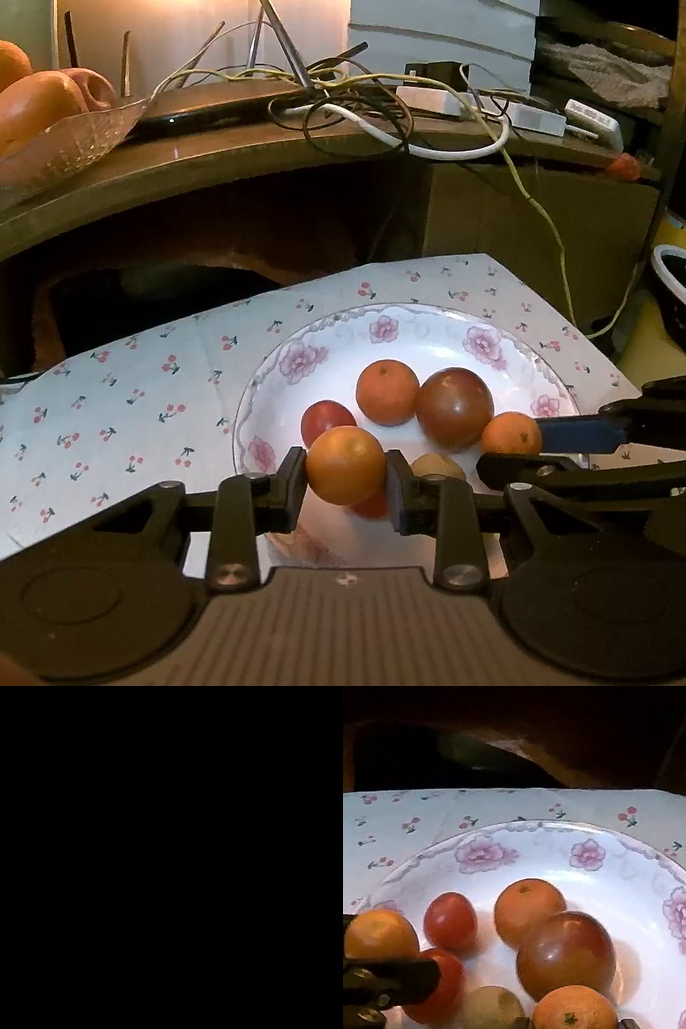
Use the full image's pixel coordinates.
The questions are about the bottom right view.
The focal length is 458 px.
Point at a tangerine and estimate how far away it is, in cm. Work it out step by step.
Pixel: (528, 912)
Edge pixels: (496, 932), (552, 885)
Apparent span = √((552 − 496)² + (932 − 885)²) = 73 px
True span ≈ 3.4 cm
Distance = focal length × true span ÷ apparent span = 458 × 3.4 ÷ 73 = 21.3 cm
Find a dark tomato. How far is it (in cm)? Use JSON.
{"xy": [566, 957], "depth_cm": 17.7}
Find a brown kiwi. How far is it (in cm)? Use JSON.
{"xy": [492, 1007], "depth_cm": 17.5}
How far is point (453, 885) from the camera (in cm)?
24.3
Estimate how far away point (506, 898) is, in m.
0.212
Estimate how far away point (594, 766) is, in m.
0.359
